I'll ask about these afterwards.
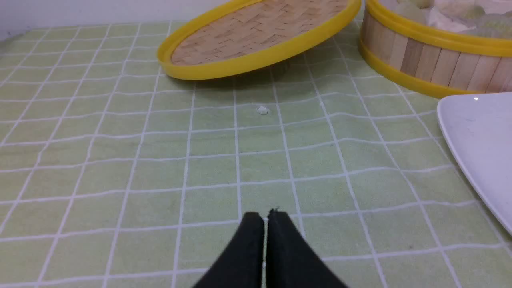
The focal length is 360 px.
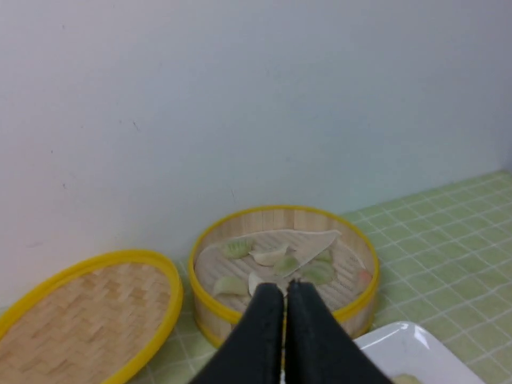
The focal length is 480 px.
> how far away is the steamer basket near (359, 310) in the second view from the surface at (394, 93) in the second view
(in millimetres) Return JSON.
{"estimate_mm": 379}
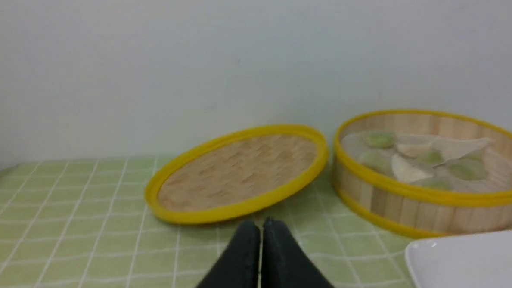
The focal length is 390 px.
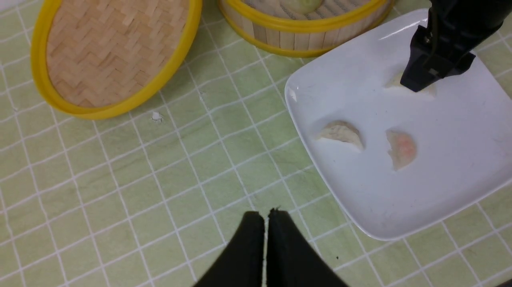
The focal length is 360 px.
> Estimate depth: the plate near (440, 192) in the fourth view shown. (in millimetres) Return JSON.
{"estimate_mm": 419}
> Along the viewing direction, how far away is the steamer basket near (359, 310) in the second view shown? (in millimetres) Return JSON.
{"estimate_mm": 577}
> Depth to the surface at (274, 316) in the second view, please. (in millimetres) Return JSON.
{"estimate_mm": 95}
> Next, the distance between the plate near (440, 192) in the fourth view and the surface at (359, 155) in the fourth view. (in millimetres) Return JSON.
{"estimate_mm": 99}
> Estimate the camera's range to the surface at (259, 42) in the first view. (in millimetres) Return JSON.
{"estimate_mm": 477}
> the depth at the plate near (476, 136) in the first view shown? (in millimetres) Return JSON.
{"estimate_mm": 339}
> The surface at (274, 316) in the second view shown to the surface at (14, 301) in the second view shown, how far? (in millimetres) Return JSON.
{"estimate_mm": 694}
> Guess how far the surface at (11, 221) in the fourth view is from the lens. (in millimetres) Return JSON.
{"estimate_mm": 454}
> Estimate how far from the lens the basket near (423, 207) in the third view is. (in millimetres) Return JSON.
{"estimate_mm": 435}
